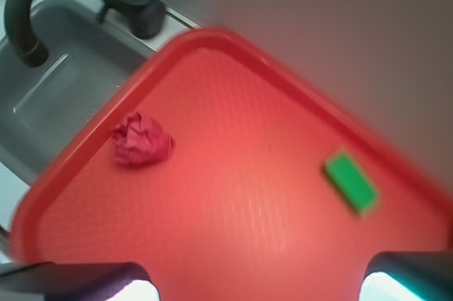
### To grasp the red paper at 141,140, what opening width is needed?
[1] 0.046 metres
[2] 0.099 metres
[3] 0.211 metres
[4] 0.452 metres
1

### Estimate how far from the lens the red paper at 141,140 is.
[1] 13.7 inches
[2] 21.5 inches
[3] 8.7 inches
3

